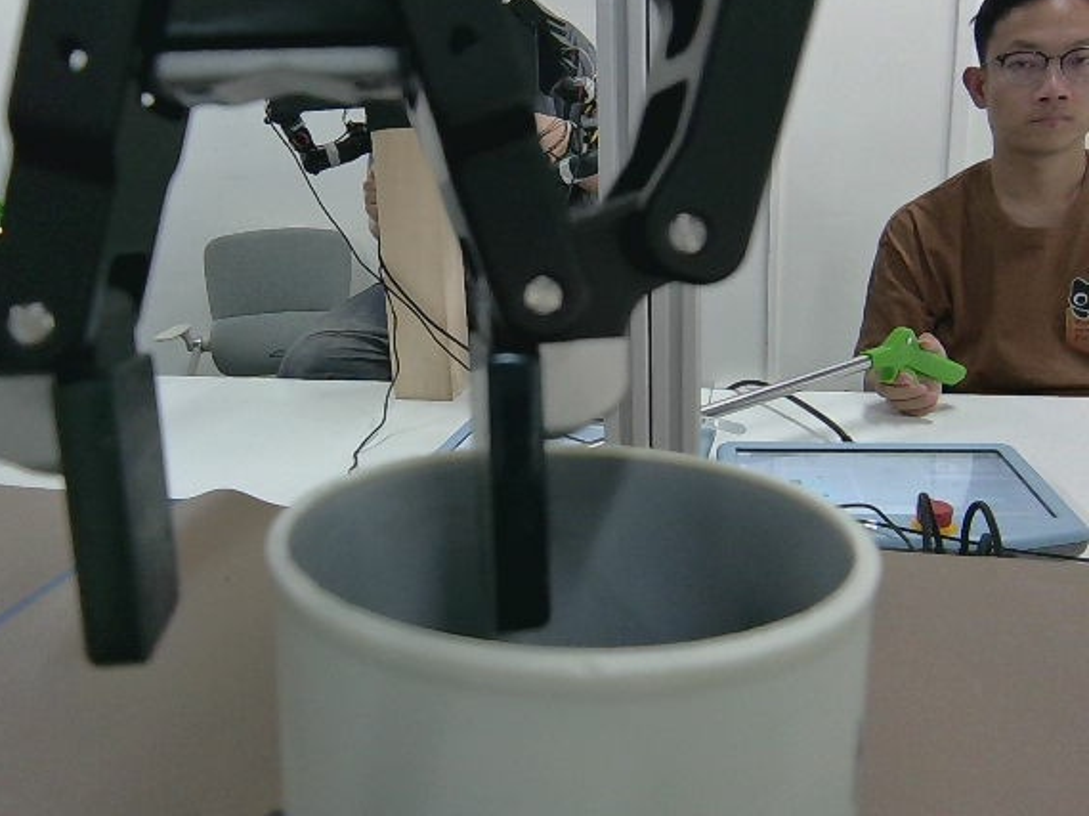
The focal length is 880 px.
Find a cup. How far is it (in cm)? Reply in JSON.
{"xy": [688, 681], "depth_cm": 9.4}
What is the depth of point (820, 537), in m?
0.136
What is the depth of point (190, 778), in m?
0.412
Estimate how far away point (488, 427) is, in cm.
12.1
